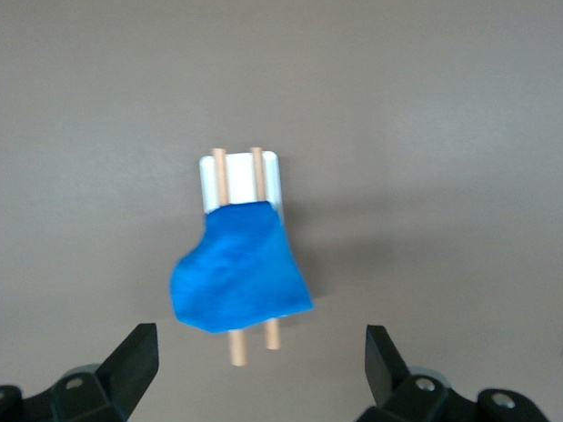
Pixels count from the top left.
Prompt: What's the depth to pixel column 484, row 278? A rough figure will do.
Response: About 55 cm.

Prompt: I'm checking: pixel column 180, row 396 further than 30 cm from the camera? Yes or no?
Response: Yes.

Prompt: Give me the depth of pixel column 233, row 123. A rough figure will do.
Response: About 50 cm.

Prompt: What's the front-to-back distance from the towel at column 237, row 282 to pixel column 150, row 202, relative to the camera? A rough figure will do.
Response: About 13 cm.

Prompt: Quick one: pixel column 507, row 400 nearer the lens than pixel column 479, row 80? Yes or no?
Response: Yes.

